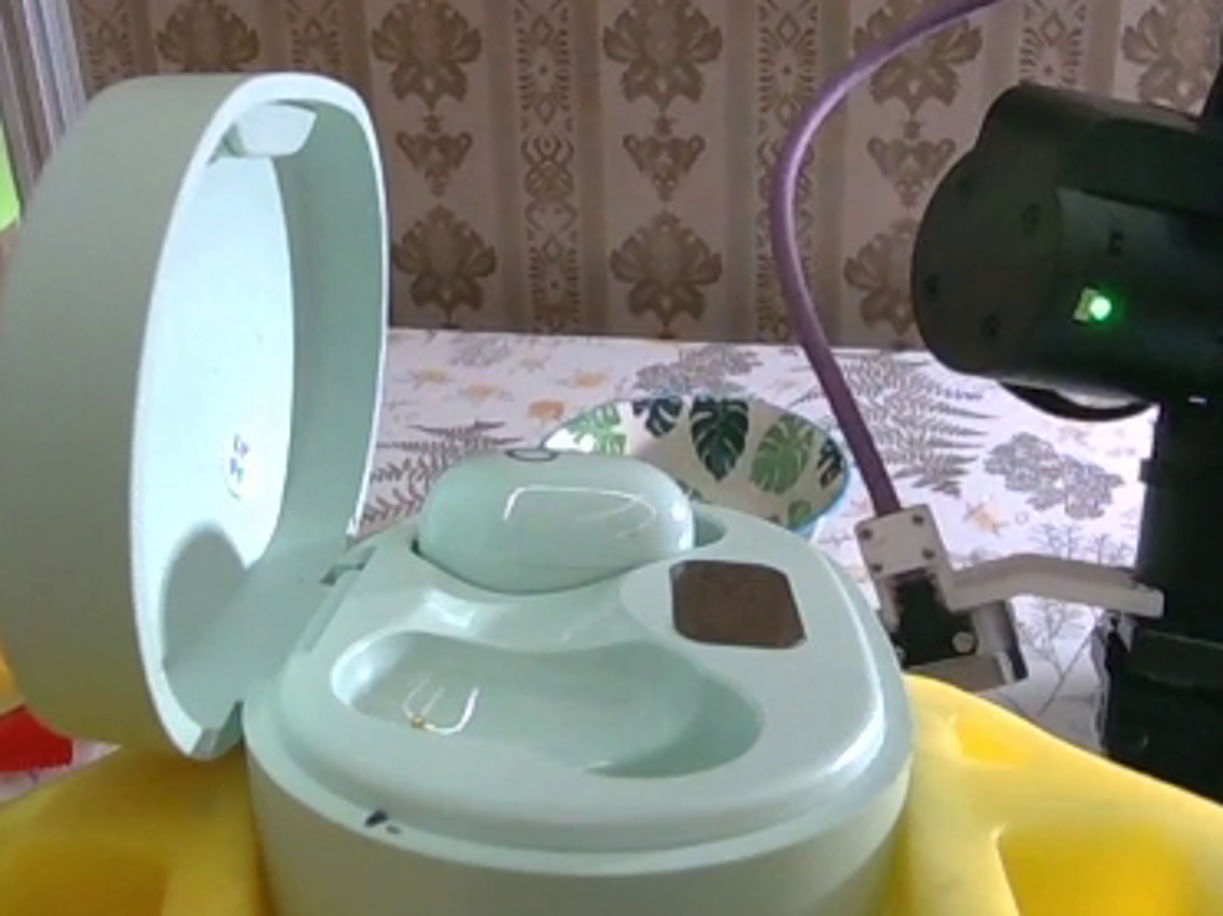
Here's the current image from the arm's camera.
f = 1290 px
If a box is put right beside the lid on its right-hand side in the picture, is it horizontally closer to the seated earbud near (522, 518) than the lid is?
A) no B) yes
B
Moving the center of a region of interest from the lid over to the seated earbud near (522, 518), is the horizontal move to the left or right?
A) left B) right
B
